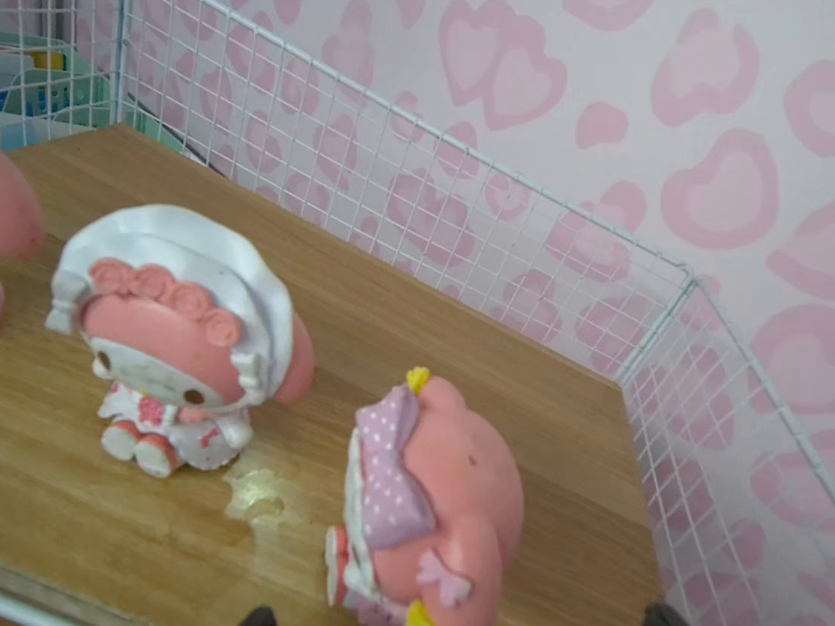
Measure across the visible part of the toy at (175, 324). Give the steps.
Real span: about 6.3 cm
Endpoints: (122, 210), (236, 456)
Span in the image = sqrt((236 - 122)^2 + (456 - 210)^2) = 271 px
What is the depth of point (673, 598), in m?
0.428
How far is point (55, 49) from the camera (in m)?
0.591
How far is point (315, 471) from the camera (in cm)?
15.2
